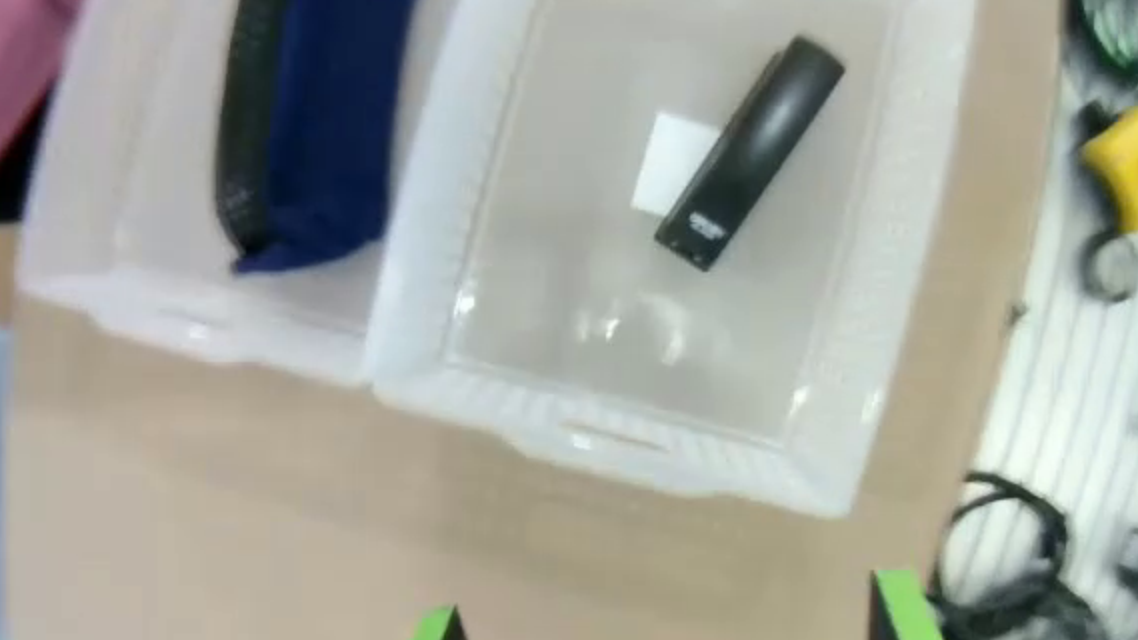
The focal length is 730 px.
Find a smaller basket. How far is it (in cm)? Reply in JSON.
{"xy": [111, 153], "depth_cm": 32.4}
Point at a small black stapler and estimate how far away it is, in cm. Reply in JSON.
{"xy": [749, 153], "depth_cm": 30.2}
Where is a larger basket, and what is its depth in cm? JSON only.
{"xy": [893, 215], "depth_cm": 31.1}
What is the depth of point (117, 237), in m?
0.351
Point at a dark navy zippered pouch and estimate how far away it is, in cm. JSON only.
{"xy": [333, 75], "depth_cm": 29.8}
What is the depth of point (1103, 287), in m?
0.469
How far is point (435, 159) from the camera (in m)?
0.290
